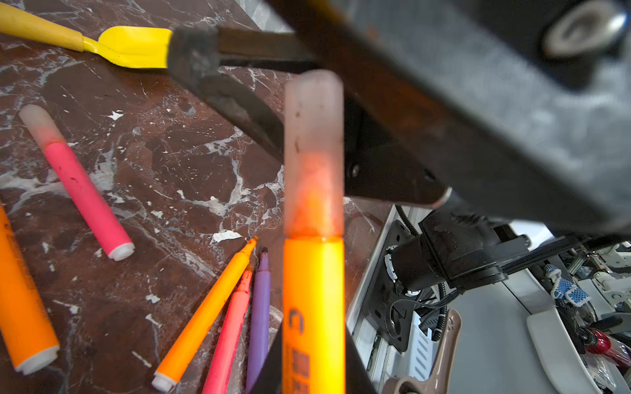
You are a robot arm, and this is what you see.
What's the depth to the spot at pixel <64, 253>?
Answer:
I'd estimate 15.2 cm.
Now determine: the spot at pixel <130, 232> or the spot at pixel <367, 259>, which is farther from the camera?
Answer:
That's the spot at pixel <367, 259>.
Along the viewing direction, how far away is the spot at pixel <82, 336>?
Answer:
That's 13.8 cm.
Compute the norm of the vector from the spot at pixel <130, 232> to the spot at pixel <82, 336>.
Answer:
About 6.8 cm, straight-line.
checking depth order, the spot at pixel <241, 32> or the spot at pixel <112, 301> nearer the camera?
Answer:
The spot at pixel <241, 32> is closest.
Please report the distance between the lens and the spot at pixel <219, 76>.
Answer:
7.7 cm from the camera.
